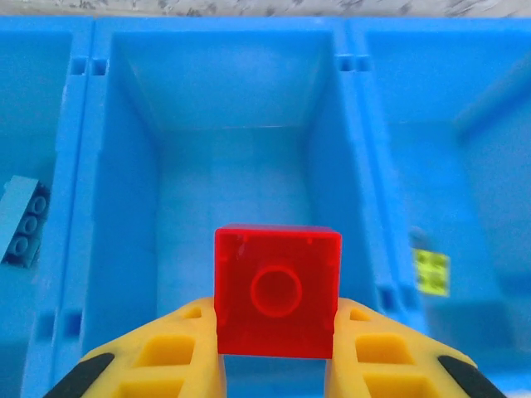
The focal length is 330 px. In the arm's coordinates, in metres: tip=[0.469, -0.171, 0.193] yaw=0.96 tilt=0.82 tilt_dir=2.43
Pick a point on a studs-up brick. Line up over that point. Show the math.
Studs-up brick: pixel (277, 273)
Going straight down, the gripper lands at: (274, 321)
Gap right in the picture ≈ -0.001 m
Gap up in the picture ≈ 0.010 m
Picture right, in the arm's axes = (cos(yaw), sin(yaw)) = (cos(0.96), sin(0.96)) = (0.574, 0.819)
Picture up, in the arm's axes = (-sin(yaw), cos(yaw)) = (-0.819, 0.574)
Move = gap right × picture right + gap up × picture up = -0.001 × (0.574, 0.819) + 0.010 × (-0.819, 0.574) = (-0.009, 0.005) m
Target = tip + move = (0.469, -0.171) + (-0.009, 0.005) = (0.460, -0.166) m
Distance to move = √((-0.009)² + 0.005²) = 0.010 m
Lined up before moving (within 0.02 m)? 0.010 < 0.02, so yes
